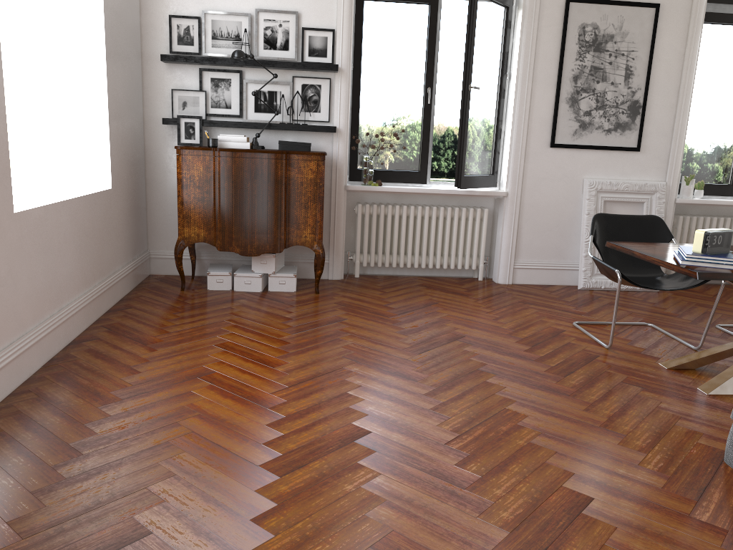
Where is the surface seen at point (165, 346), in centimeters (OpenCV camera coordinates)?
(-126, 36, 399)

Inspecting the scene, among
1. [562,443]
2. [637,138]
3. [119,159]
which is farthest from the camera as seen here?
[637,138]

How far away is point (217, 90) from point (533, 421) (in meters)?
4.07

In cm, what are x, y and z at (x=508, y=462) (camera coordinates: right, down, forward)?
(61, 74, 272)

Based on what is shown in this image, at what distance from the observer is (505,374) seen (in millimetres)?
3781

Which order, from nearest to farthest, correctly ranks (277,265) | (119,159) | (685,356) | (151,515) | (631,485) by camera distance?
(151,515), (631,485), (685,356), (119,159), (277,265)

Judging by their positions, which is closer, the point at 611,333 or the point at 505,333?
the point at 611,333

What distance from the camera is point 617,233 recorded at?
474 centimetres

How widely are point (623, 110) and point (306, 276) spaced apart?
3395 mm

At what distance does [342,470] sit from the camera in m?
2.59

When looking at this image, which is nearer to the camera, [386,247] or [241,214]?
[241,214]

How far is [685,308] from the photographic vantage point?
563cm

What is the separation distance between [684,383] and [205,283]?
12.9 feet

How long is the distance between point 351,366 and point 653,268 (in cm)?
248

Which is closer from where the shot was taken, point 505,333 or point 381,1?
point 505,333

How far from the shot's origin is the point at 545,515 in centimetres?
234

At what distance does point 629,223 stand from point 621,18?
2.27m

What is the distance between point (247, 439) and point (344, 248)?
348cm

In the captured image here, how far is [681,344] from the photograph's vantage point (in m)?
4.55

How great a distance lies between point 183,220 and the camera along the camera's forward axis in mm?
5269

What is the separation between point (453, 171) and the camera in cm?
935

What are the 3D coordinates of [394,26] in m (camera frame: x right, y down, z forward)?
(0.26, -2.45, 5.93)

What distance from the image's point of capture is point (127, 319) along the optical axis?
4.53 meters
